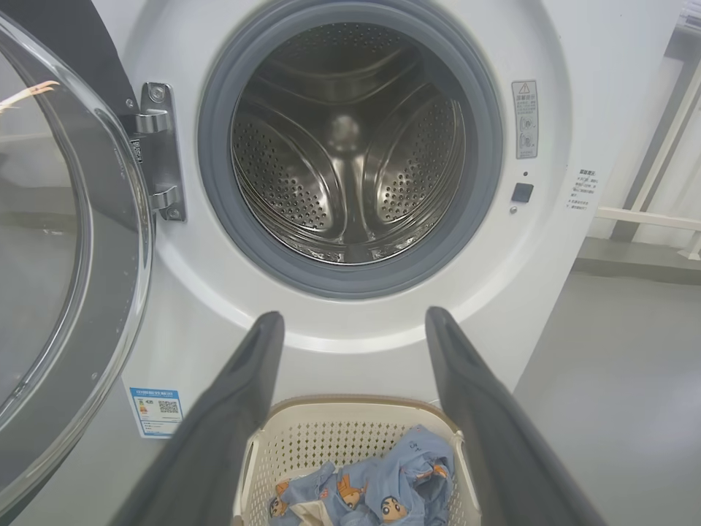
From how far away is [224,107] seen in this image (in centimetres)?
35.1

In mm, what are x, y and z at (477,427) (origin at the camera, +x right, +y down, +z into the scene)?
(24, 32, 68)

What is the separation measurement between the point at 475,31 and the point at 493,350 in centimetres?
40.0

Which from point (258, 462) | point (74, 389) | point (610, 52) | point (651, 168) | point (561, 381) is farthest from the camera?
point (651, 168)

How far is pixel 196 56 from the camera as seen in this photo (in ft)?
1.07

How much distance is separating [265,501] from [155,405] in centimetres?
20.5

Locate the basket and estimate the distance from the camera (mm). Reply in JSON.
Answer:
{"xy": [335, 432], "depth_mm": 539}

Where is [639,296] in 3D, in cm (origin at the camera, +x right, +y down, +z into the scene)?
(96.9, 11.6, 114.0)

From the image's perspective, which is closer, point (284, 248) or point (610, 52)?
point (610, 52)

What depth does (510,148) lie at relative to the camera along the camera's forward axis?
1.278ft

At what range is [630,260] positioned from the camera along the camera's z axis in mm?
1315

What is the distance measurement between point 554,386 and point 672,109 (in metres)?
1.14

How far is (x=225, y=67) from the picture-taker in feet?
1.09

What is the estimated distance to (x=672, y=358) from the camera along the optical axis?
88.7cm

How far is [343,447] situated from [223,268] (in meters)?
0.33

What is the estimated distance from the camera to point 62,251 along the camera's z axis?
26.7 centimetres

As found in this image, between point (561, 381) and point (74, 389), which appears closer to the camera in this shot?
point (74, 389)

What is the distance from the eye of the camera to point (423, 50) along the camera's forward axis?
13.62 inches
